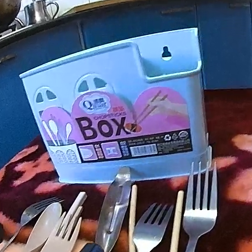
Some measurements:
### Can you tell me which is farther away, the pale-blue plastic utensil box near (125, 118) or the surface at (20, 40)?
the surface at (20, 40)

### What is the distance between the camera and the surface at (111, 139)? Round it.
around 10 inches

### Tell me how far into the scene the surface at (224, 113) sits, measured from the camera. Round it.
around 14 inches

### Tell me the distance from the viewpoint to the surface at (92, 50). Round it.
around 9 inches

### I want to know how far the pale-blue plastic utensil box near (125, 118) is from the surface at (92, 50). Round it.
around 3 inches

